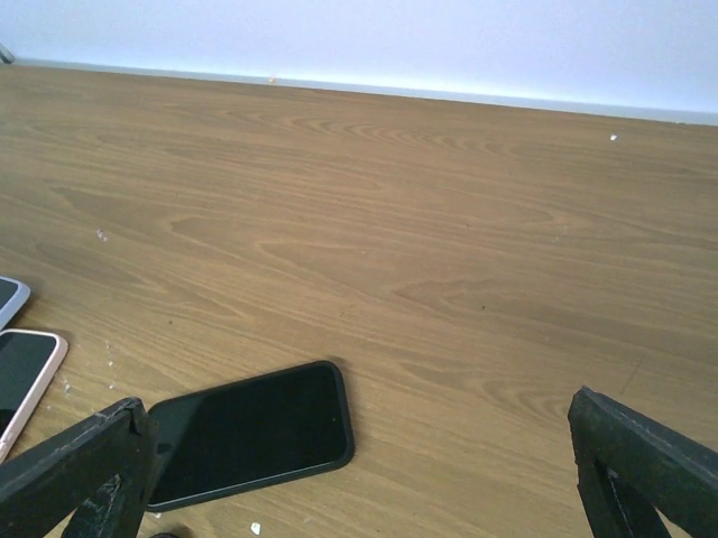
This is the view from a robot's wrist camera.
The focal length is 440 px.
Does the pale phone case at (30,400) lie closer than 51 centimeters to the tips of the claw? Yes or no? Yes
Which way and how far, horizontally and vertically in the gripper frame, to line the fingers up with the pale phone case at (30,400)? 26.4 centimeters to the left; 17.5 centimeters down
